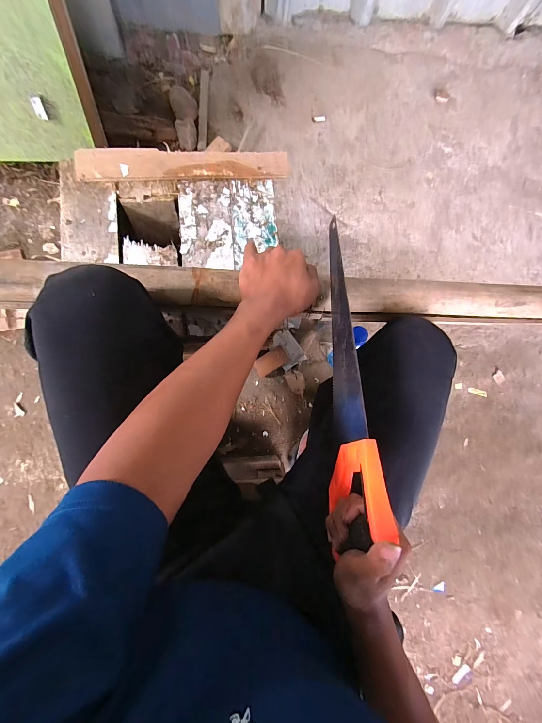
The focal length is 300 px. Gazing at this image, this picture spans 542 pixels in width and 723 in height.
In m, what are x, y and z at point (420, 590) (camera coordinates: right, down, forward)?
(0.434, 0.667, 0.862)

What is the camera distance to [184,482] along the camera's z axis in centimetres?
25.6

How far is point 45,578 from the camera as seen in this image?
0.16m

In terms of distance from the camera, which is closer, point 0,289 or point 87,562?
point 87,562

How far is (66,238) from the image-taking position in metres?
0.45

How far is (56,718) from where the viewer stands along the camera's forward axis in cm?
13.1

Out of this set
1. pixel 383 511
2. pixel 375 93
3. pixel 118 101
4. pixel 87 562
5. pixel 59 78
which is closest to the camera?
pixel 87 562

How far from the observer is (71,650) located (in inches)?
5.75

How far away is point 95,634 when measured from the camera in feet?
0.51

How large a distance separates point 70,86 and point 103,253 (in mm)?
476

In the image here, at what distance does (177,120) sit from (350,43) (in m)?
0.64

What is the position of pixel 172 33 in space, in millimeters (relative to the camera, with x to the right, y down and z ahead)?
(-288, -960, 868)

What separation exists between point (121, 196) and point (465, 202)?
1.01 metres

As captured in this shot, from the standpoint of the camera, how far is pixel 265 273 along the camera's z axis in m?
0.39

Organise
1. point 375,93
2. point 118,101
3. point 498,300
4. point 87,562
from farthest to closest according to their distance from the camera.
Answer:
1. point 375,93
2. point 118,101
3. point 498,300
4. point 87,562

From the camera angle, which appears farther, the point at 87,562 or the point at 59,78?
the point at 59,78

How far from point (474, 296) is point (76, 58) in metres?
0.95

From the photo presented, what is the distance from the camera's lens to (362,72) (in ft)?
3.07

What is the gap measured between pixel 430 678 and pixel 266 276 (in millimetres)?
1256

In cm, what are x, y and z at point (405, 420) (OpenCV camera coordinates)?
(18.2, 8.0, 40.0)

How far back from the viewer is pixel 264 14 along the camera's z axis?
0.87 m

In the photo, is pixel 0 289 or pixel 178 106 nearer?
pixel 0 289

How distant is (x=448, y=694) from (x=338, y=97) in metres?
1.84
